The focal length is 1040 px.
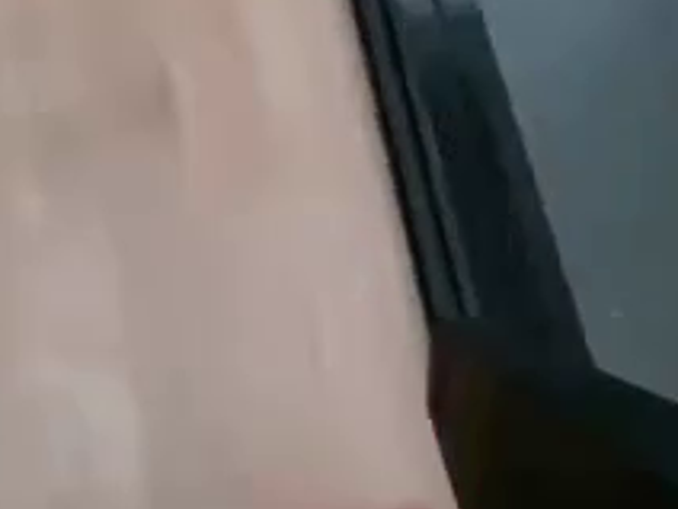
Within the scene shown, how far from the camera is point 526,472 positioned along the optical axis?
0.292 feet

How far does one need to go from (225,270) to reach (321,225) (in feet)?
0.195

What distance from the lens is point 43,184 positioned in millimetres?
516

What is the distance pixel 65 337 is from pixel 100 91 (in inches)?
5.36

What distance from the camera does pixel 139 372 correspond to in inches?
19.98

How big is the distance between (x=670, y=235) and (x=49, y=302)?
132.2 centimetres

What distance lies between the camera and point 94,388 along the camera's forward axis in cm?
49.8

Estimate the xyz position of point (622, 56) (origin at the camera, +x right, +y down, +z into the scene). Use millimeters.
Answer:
(431, -316, 1743)

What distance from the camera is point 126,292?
20.33 inches

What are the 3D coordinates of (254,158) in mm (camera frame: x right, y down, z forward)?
(-47, -52, 561)

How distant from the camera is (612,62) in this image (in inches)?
68.22

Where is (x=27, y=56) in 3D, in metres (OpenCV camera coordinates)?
(-0.167, -0.106, 0.532)

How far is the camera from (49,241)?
0.510 m

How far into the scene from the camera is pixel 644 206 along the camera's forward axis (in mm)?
1667

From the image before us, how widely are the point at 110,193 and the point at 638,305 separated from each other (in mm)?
1211

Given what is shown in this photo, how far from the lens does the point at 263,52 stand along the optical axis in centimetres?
58.0

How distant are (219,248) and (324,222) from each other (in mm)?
60
